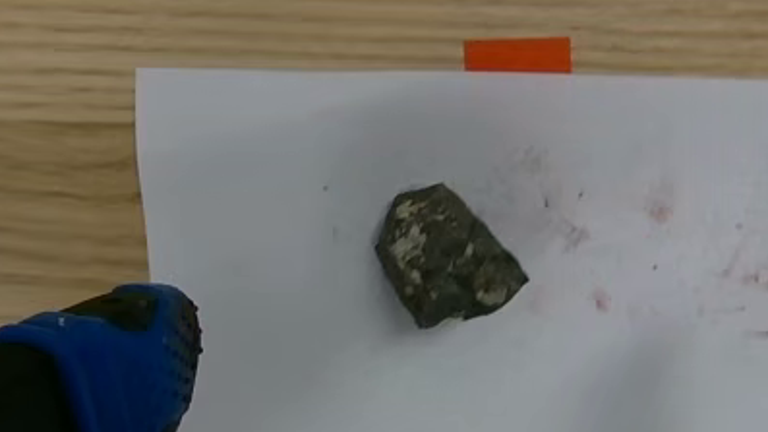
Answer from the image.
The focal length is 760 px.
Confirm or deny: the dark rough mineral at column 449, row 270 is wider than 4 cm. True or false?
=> false
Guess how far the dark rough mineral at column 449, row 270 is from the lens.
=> about 13.3 cm
